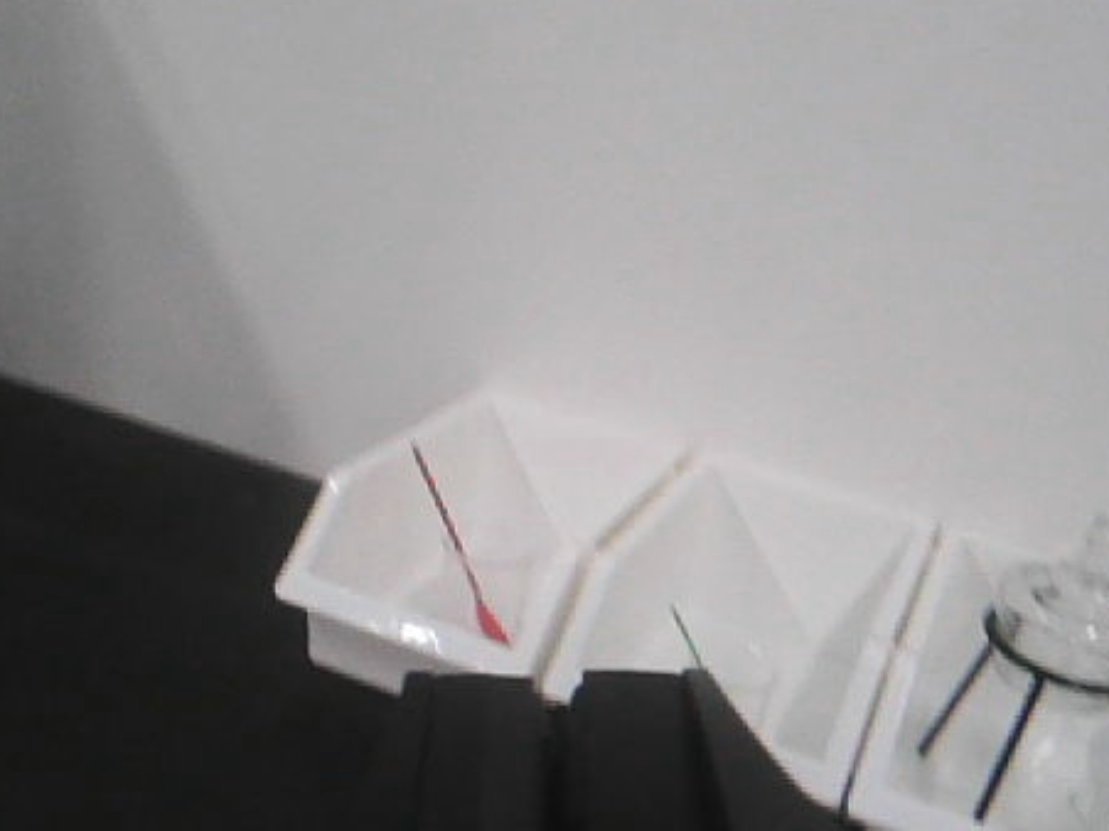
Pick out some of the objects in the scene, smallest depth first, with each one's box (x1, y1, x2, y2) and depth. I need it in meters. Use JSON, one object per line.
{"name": "white plastic bin", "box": [543, 457, 932, 806], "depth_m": 0.756}
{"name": "white plastic bin", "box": [275, 393, 681, 693], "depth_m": 0.801}

